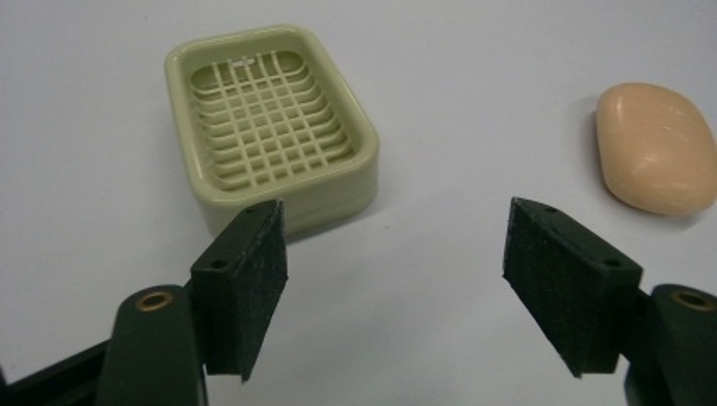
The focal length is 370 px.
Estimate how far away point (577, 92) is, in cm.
24.5
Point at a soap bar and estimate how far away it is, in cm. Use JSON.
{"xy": [655, 141], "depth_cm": 18.7}
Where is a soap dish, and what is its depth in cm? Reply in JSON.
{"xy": [278, 132], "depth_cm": 19.3}
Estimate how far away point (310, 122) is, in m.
0.196
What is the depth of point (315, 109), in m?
0.202
